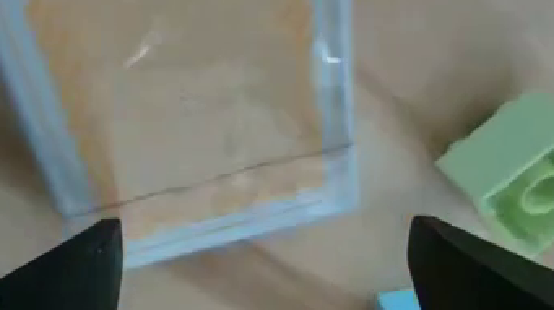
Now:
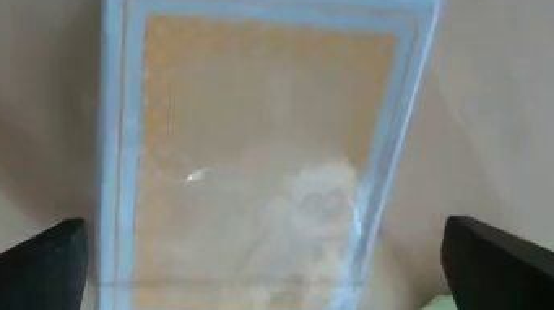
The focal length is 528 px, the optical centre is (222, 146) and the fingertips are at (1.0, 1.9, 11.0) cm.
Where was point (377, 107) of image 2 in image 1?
out of view
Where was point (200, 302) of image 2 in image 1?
[185, 209]
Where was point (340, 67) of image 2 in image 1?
out of view
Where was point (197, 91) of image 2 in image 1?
out of view
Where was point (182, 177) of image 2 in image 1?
[106, 76]
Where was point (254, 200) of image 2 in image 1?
[199, 80]
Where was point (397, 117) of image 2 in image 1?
out of view
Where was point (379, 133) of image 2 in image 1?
out of view
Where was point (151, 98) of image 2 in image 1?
out of view
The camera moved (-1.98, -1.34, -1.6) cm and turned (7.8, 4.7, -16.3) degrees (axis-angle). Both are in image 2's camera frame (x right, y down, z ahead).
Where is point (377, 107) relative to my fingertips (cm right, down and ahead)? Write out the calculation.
Same point in image 1: out of view, so can't triangulate
Depth by eye: about 12.0 cm
Right of the camera = (x - centre x) * depth / focal length = (377 - 222) * 12.0 / 528 = 3.5 cm
Down from the camera = (y - centre y) * depth / focal length = (107 - 146) * 12.0 / 528 = -0.9 cm
Offset = (right, down, depth) - fingertips = (3.5, -0.9, 12.0) - (1.0, 1.9, 11.0) = (2.5, -2.8, 1.0) cm
Between the fingers? no
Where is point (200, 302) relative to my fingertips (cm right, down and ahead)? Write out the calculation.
Same point in image 1: (185, 209)
Lens distortion: small
Without the rotation = (185, 209) rotated by (-7.8, -4.7, 16.3) degrees = (113, 264)
Shift in x = 113 - 200 = -87 px
Pixels from centre = 113 - 222 = -109 px
Depth = (focal length * move right - pixels from centre * move ahead) / shift = (528 * (-1.98) - (-109) * (-1.6)) / (-87) = (-1045.44 - 174.4) / (-87) = -1219.84 / (-87) = 14.0 cm
Right of the camera = (x - centre x) * depth / focal length = (200 - 222) * 14.0 / 528 = -0.6 cm
Down from the camera = (y - centre y) * depth / focal length = (302 - 146) * 14.0 / 528 = 4.1 cm
Offset = (right, down, depth) - fingertips = (-0.6, 4.1, 14.0) - (1.0, 1.9, 11.0) = (-1.6, 2.2, 3.0) cm
Between the fingers? no
